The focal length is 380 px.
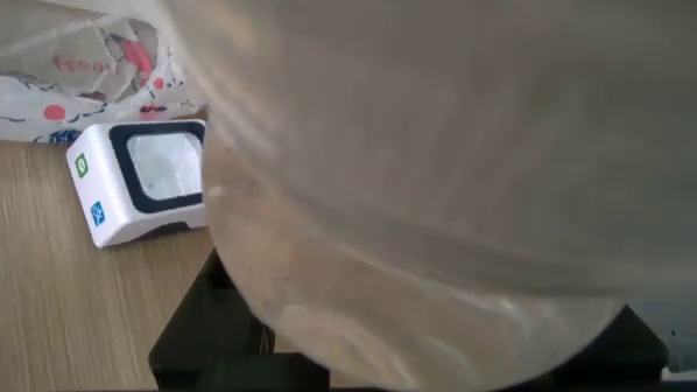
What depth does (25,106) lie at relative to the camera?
0.285m

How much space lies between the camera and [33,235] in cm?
29.4

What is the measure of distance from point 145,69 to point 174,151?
0.128m

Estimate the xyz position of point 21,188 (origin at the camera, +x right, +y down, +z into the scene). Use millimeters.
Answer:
(-266, -6, 302)

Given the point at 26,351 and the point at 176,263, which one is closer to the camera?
the point at 26,351

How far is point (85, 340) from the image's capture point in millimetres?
291

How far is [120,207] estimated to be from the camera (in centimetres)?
30.7

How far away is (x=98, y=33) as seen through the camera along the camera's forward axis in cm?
40.9

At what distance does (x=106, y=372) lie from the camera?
0.292 m

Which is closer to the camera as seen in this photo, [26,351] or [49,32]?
[26,351]

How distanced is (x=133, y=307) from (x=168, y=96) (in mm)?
216

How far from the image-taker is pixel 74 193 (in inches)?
13.09

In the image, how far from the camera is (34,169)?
316 millimetres

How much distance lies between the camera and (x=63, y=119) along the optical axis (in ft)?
1.006

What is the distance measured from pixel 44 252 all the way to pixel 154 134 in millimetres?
129

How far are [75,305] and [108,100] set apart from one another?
19.2 cm

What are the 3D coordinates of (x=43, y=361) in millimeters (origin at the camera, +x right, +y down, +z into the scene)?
(-218, 118, 268)

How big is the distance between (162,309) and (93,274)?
6.5 cm

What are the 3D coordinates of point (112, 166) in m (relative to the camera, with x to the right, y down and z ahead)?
(-0.198, -0.025, 0.313)

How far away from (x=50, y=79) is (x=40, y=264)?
0.176 metres
